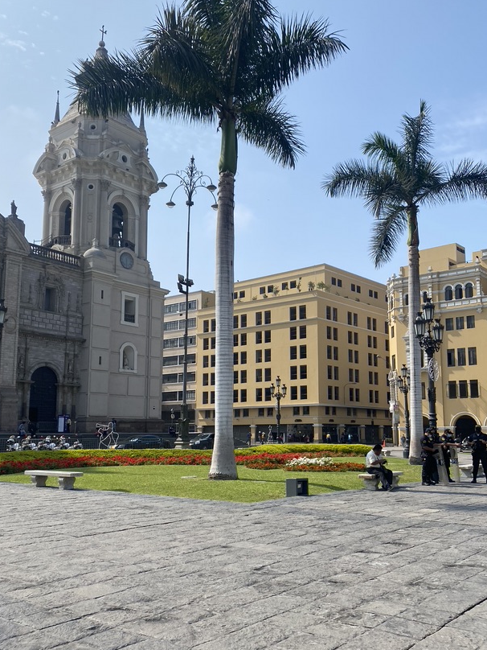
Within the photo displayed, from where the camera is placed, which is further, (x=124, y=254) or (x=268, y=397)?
(x=268, y=397)

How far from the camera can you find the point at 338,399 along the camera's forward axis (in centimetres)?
7261

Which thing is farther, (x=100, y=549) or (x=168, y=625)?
(x=100, y=549)

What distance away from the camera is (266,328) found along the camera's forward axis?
75.7m

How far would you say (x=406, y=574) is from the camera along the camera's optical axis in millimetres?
6469

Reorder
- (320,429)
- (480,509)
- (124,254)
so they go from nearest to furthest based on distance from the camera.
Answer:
(480,509)
(124,254)
(320,429)

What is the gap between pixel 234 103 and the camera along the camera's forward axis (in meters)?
19.7

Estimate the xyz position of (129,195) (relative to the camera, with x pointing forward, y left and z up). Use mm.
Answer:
(57483, 10400, 11865)

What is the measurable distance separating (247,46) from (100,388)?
38.4 meters

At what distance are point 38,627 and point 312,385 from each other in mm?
65793

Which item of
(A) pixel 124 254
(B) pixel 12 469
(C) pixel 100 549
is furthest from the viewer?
(A) pixel 124 254

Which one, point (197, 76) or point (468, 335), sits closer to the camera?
point (197, 76)

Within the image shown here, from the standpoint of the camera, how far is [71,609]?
17.6ft

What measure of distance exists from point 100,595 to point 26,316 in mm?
46480

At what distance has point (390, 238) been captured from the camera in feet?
90.8

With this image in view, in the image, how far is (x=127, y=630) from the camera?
4818mm

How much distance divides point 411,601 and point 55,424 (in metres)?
46.6

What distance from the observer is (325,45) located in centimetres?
1895

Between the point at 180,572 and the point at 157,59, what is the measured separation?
601 inches

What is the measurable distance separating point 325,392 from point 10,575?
6464 cm

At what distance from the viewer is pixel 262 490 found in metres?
15.3

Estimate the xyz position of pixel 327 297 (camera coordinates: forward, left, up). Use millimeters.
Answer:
(73341, -9946, 3259)

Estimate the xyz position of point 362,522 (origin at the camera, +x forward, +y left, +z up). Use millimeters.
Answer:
(10183, -1983, -3278)
